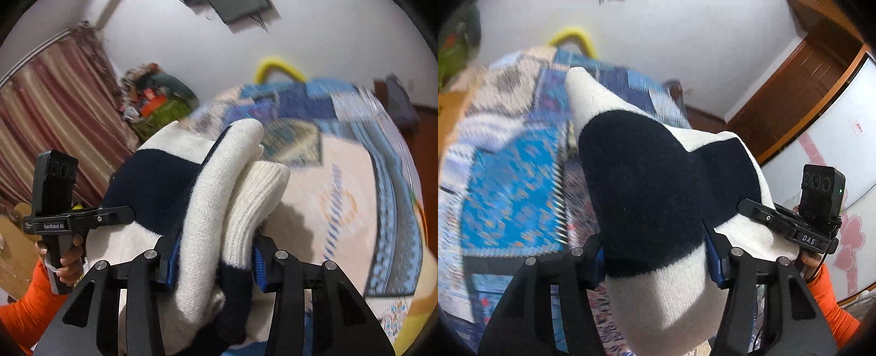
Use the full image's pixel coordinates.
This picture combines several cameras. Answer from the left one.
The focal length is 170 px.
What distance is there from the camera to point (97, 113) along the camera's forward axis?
1.47 m

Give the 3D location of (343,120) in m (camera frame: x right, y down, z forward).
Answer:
(0.341, -0.161, 0.325)

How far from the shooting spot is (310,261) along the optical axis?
159mm

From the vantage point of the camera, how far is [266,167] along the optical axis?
10.2 cm

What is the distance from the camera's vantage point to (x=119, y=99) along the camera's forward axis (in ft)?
5.54

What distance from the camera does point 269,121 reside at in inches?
19.05

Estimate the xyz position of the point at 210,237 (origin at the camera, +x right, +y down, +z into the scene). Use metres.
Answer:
(-0.001, 0.028, 0.081)

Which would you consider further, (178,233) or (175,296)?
(178,233)

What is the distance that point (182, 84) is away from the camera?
1488 mm

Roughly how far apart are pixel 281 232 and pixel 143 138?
1.94 meters

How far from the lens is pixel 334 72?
83.7 centimetres

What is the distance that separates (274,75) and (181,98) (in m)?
0.99

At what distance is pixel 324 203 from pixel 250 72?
1398 mm

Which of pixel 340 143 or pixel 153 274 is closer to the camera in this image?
pixel 153 274

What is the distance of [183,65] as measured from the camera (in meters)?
1.35

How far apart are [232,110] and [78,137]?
1632 millimetres
